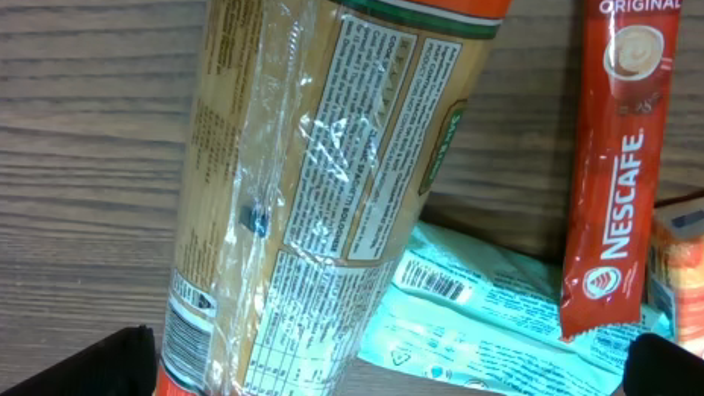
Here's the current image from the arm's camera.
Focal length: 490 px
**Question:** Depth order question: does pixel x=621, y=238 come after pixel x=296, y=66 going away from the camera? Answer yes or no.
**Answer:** Yes.

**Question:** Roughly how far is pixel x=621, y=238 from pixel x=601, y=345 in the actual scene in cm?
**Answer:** 4.6 centimetres.

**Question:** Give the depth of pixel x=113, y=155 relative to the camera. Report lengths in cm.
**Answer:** 19.1 centimetres.

